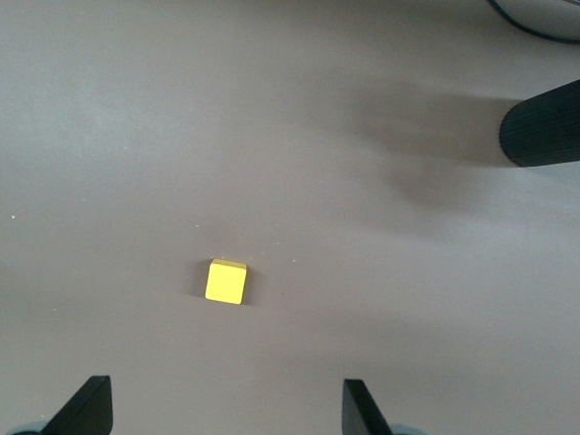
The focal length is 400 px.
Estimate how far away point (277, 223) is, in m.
0.57
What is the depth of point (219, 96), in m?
0.55
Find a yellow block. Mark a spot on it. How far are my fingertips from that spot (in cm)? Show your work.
Where the fingertips would meet: at (231, 388), depth: about 16.4 cm
Yellow block: at (226, 282), depth: about 53.4 cm
Forward = object depth - fingertip depth = 53.4 - 16.4 = 37.0 cm
Right of the fingertips: about -3.1 cm
Down from the fingertips: about -1.0 cm
Distance = sqrt(forward^2 + right^2 + down^2) = sqrt(37.0^2 + (-3.1)^2 + (-1.0)^2) = 37.1 cm
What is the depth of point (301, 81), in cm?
55.1
